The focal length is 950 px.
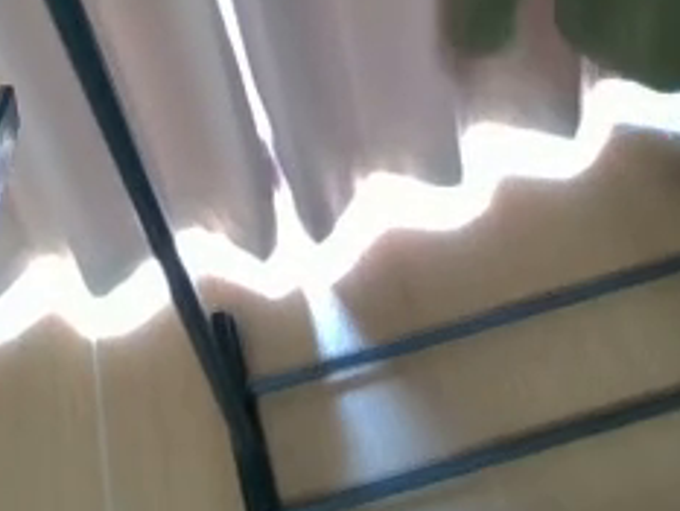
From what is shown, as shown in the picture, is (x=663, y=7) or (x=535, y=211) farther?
(x=535, y=211)

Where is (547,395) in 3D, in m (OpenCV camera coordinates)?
(0.227, 0.151, 1.094)

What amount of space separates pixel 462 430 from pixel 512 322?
0.145m

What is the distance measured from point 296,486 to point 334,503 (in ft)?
0.175

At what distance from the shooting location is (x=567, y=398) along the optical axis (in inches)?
42.87

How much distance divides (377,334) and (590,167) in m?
0.360

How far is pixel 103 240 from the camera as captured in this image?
3.830ft

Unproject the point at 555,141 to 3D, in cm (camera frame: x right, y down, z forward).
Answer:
(27.4, -14.8, 123.3)

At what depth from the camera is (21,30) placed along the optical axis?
0.901 m

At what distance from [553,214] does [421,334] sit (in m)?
0.237

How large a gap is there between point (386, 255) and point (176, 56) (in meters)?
0.390

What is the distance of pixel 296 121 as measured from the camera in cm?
108.1

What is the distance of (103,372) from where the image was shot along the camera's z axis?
118.9 centimetres

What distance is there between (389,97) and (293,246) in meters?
0.236

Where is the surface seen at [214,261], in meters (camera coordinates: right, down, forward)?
(-0.162, 0.005, 1.236)

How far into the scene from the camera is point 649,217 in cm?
120.2

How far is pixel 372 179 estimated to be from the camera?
1235 millimetres

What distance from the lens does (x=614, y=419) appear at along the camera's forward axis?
106.3 centimetres

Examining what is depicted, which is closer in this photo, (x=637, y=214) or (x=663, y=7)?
(x=663, y=7)

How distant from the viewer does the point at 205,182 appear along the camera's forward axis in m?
1.143

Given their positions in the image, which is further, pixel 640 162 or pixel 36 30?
pixel 640 162
